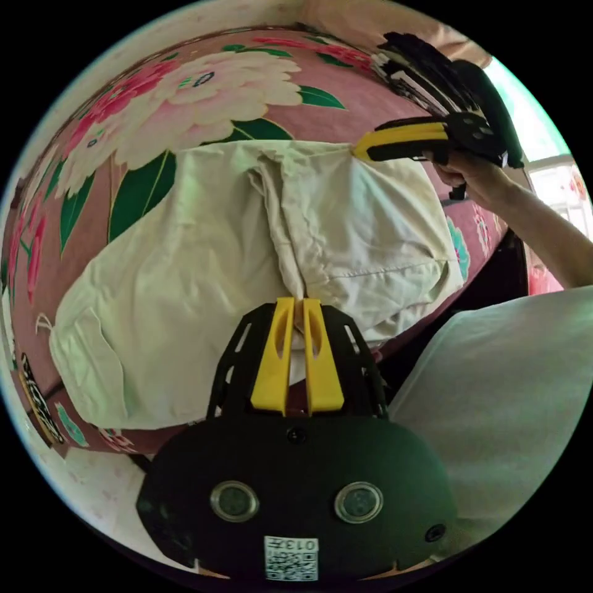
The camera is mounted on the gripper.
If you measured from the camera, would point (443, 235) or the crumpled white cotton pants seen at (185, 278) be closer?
The crumpled white cotton pants seen at (185, 278).
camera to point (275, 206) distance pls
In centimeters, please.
Roughly 13.8 centimeters.
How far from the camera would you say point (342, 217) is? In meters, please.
Roughly 0.157 meters.
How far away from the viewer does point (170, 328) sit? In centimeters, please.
Roughly 13.9 centimeters.
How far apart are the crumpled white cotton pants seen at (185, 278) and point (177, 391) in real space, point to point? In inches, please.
Roughly 4.7 inches.
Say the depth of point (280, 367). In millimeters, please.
Roughly 74 millimeters.
